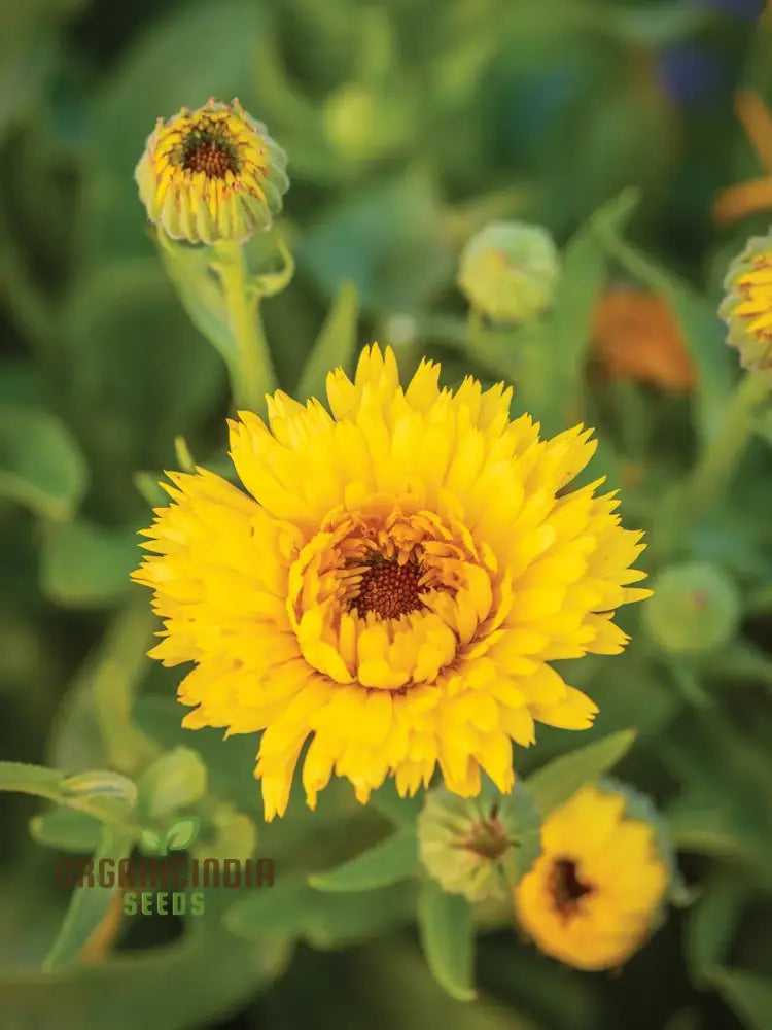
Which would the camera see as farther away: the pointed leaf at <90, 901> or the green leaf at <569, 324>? green leaf
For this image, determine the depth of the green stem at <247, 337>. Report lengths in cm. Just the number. 25.0
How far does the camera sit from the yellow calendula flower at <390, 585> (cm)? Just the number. 24.2
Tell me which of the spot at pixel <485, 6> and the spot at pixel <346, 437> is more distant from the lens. spot at pixel <485, 6>
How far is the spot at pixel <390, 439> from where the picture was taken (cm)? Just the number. 22.8
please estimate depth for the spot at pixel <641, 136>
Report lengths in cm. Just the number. 37.2
